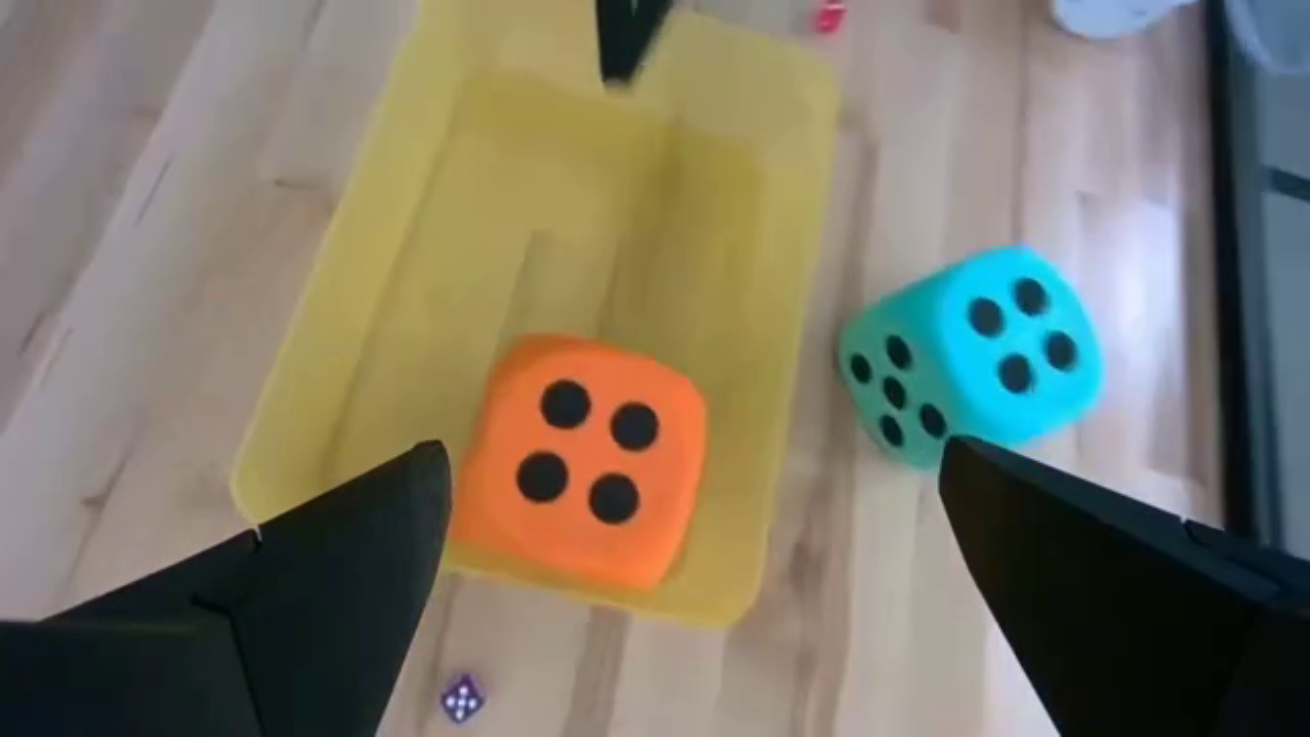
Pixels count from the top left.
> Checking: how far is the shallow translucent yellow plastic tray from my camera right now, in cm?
33.8 cm
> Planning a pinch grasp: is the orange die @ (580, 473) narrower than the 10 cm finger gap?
yep
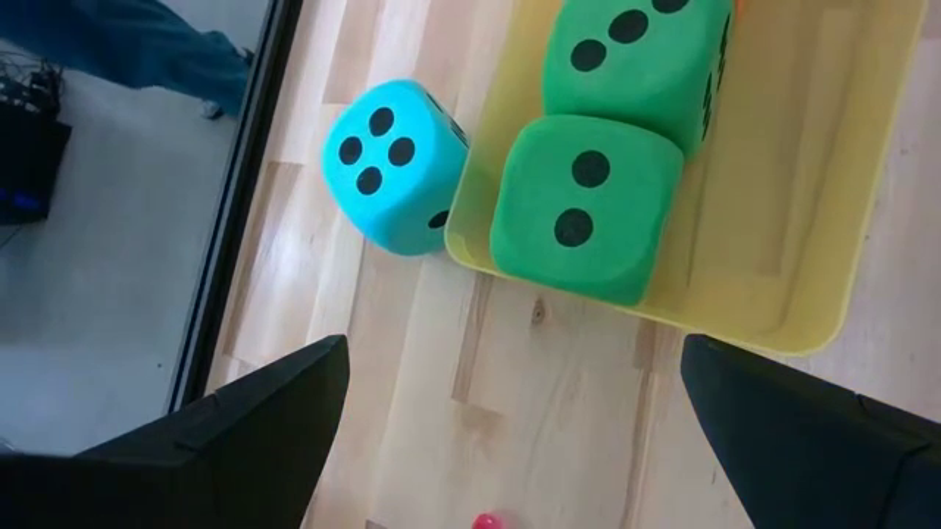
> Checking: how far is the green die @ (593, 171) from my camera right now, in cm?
21.2 cm
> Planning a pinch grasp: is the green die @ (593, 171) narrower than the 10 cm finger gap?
yep
